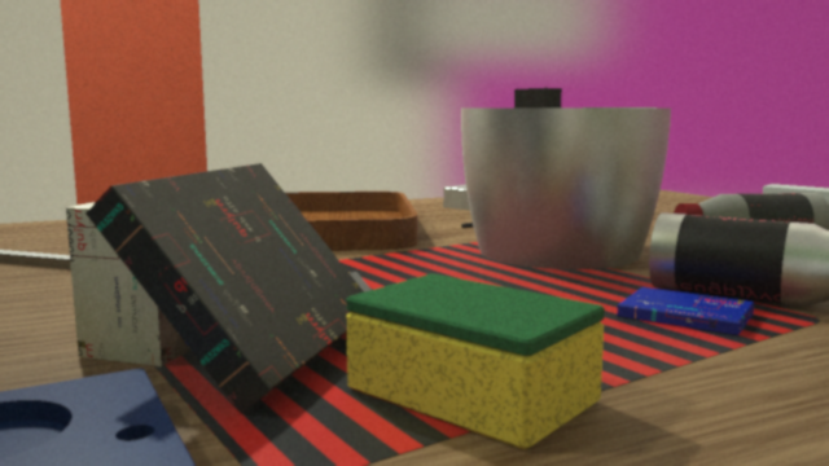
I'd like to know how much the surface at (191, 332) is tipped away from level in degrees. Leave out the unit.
90
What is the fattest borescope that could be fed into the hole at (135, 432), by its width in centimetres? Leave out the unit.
1.2
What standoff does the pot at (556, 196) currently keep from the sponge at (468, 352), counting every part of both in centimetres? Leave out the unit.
19.3
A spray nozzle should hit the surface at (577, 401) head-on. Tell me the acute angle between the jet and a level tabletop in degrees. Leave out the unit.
0
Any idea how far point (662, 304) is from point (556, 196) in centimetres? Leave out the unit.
12.8
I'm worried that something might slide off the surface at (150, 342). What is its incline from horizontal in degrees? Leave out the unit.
90
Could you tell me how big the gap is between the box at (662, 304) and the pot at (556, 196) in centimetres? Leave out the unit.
7.9
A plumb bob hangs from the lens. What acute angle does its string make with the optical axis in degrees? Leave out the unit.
80
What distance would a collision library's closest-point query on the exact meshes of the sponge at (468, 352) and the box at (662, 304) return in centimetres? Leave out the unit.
11.5
